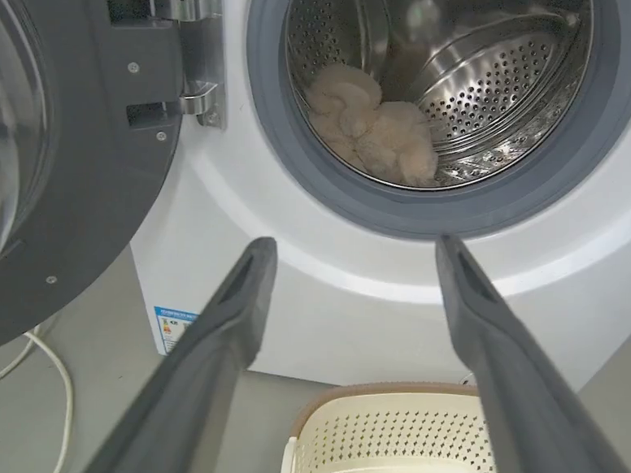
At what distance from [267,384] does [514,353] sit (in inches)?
23.93

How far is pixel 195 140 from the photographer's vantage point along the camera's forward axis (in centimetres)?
40.1

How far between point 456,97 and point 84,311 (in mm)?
750

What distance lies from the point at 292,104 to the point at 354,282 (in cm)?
21.2

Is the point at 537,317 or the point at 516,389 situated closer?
the point at 516,389

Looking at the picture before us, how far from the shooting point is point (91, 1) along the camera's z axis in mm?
260

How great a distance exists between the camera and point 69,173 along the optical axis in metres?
0.315

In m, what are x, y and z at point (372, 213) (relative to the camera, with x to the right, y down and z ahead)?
(0.059, -0.025, 0.425)

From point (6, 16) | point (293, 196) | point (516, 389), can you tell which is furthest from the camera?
point (293, 196)

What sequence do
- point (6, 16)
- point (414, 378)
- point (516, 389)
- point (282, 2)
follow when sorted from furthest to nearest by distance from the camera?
point (414, 378) > point (282, 2) > point (6, 16) > point (516, 389)

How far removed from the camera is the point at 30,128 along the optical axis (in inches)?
11.07

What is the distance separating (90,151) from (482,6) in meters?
0.626

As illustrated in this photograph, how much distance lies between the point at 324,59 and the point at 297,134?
0.270 meters

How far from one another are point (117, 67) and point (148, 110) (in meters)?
0.041

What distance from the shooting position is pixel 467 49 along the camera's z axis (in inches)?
26.03

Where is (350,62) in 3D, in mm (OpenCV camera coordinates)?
(53, -280, 631)

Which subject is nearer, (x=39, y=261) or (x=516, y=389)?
(x=516, y=389)

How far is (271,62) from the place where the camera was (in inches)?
13.63

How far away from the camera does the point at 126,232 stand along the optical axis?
1.214 feet

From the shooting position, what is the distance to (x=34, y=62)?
26.5cm

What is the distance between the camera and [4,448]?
1.785ft

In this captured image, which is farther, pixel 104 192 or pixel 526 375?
pixel 104 192

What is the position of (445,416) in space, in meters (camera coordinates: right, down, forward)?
(0.162, 0.230, 0.495)
